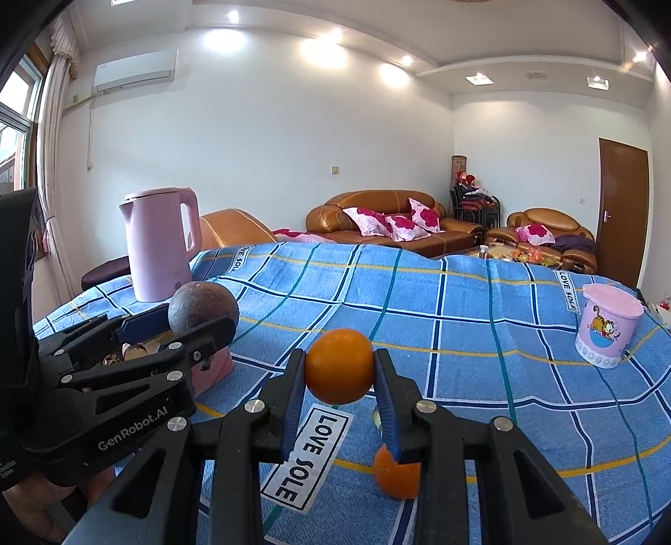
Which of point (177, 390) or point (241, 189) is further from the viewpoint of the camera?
point (241, 189)

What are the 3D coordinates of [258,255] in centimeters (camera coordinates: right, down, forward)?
(-15.1, -3.5, 50.1)

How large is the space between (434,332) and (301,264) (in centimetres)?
25.9

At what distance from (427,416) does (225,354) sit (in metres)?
0.228

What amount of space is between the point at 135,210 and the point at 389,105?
3.520 m

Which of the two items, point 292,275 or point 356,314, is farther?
point 292,275

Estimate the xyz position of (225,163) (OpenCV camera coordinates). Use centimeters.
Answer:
(-100.0, -100.8, 209.5)

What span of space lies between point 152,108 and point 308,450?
8.626 ft

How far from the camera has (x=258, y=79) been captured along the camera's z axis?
2.001 m

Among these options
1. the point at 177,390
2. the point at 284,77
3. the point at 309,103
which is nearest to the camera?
the point at 177,390

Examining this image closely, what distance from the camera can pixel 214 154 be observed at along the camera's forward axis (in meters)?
2.015

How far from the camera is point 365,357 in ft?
0.359

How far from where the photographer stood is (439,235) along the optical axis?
276.5 centimetres

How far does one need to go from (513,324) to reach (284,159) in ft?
8.374

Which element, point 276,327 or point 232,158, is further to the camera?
point 232,158

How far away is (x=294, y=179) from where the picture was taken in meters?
2.528

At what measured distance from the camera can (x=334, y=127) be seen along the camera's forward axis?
261.1cm

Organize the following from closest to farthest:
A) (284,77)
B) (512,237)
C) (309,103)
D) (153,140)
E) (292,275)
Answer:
1. (292,275)
2. (153,140)
3. (284,77)
4. (309,103)
5. (512,237)

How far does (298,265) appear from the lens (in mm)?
464

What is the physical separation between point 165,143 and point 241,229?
56.29 inches

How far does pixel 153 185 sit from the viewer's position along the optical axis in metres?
1.752

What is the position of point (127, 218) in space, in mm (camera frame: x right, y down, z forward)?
(-394, -110, 373)

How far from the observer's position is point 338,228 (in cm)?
246.6
